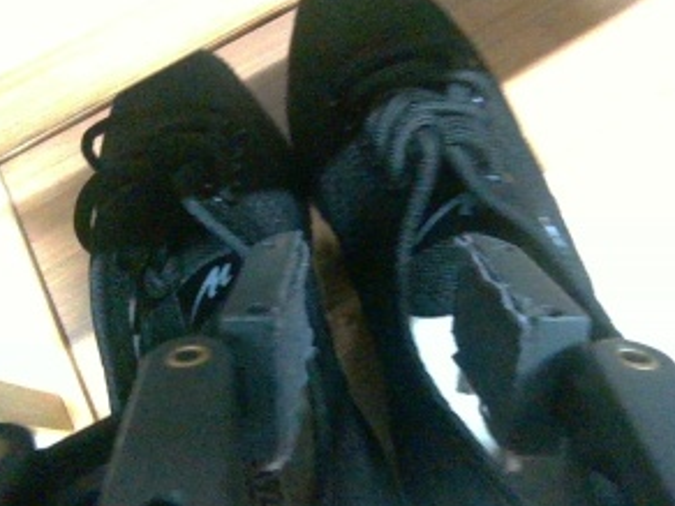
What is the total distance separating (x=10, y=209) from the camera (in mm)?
271

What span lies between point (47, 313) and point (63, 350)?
23mm

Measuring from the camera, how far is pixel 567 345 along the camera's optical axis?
2.92 inches

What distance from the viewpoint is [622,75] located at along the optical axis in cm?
27.9

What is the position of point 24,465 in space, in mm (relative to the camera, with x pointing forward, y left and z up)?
(57, 36, -25)

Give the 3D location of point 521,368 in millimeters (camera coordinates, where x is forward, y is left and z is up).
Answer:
(75, -27, -17)

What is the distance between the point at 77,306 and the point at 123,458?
219 millimetres

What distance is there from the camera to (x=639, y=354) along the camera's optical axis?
0.069 meters

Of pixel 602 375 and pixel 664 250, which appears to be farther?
pixel 664 250

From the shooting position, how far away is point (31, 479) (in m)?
0.058

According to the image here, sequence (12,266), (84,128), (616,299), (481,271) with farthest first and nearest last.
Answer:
(84,128), (12,266), (616,299), (481,271)

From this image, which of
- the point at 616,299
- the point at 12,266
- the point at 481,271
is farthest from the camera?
the point at 12,266

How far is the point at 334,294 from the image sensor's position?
0.237 m

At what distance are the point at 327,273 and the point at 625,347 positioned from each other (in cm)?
17.8

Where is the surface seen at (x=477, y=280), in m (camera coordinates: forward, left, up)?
(0.089, -0.025, -0.005)

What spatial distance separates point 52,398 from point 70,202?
0.358 ft

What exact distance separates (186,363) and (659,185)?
26.1cm

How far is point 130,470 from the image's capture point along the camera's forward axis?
0.051 metres

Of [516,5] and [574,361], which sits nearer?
[574,361]

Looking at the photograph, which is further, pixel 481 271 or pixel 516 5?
pixel 516 5

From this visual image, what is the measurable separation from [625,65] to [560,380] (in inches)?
10.74

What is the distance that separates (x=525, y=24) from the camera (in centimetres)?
30.1

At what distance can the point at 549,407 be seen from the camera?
77 millimetres
